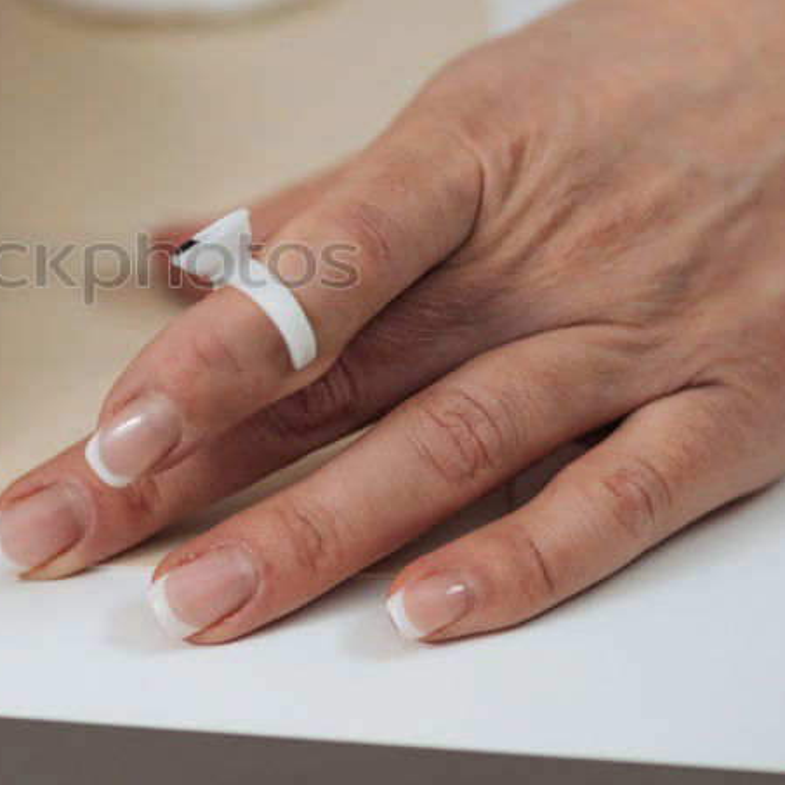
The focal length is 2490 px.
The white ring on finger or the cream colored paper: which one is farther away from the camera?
The cream colored paper
